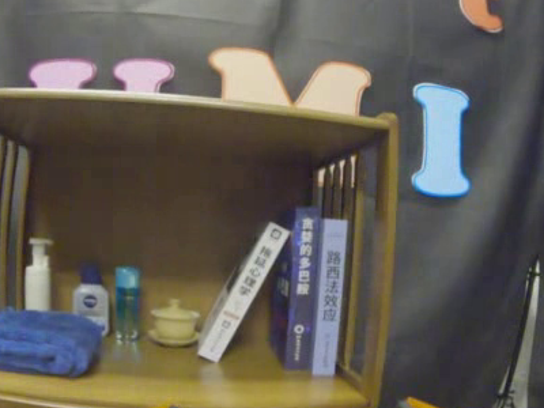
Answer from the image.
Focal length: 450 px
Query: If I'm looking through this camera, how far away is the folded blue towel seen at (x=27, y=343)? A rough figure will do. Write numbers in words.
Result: Forty-seven centimetres
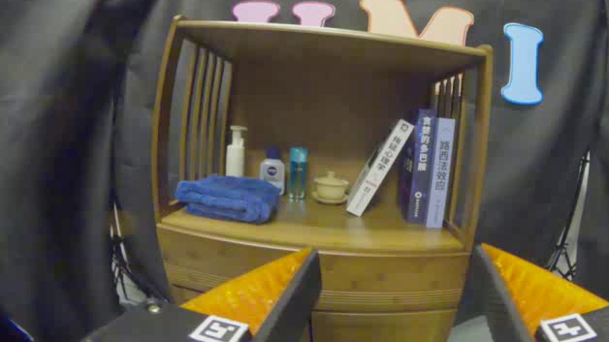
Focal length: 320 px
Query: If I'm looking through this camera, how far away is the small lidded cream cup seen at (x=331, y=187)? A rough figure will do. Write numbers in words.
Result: Seventy-four centimetres
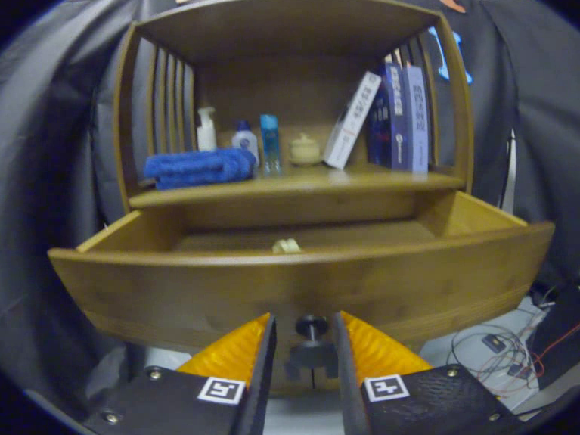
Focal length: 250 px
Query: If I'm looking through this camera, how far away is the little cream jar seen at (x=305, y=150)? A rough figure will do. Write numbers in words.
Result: Fifty-five centimetres
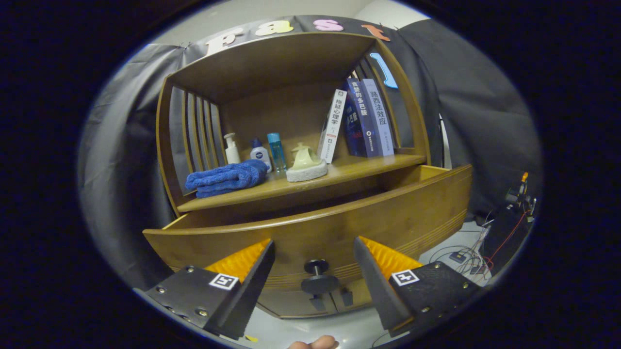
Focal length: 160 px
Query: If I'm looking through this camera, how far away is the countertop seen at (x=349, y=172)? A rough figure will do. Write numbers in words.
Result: Twenty-seven centimetres
